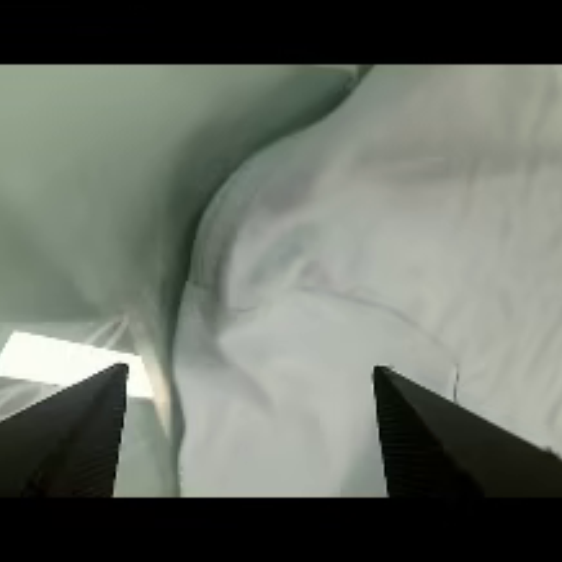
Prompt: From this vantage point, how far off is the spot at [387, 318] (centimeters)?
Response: 27.0

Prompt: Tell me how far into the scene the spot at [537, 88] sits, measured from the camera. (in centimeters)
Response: 24.0

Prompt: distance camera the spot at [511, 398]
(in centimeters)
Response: 39.4

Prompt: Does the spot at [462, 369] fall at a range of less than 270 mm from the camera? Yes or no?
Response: No

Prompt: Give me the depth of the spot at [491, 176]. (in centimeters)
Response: 25.5

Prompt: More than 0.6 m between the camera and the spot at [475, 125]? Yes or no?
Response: No

